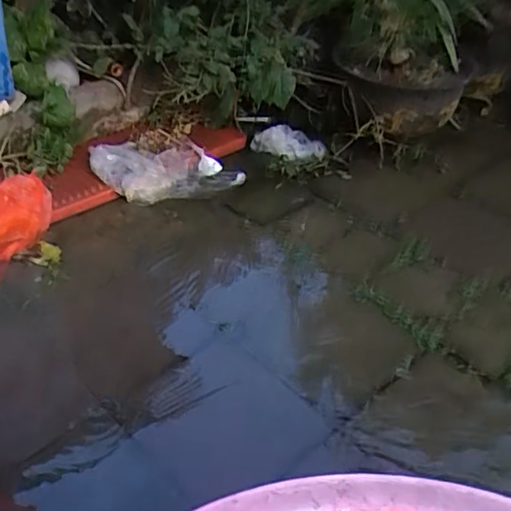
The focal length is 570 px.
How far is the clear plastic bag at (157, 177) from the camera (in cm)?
112.0
